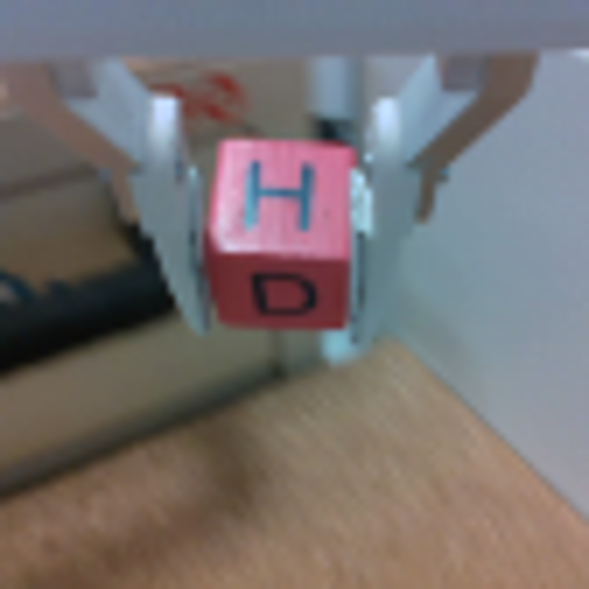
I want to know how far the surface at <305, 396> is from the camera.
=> 51.7 cm
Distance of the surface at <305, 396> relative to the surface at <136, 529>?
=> 14.4 cm
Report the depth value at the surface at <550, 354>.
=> 42.6 cm
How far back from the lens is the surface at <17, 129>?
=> 34.7 cm
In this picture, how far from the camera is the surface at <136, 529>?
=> 43.9 cm
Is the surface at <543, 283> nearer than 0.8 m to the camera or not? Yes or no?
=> yes
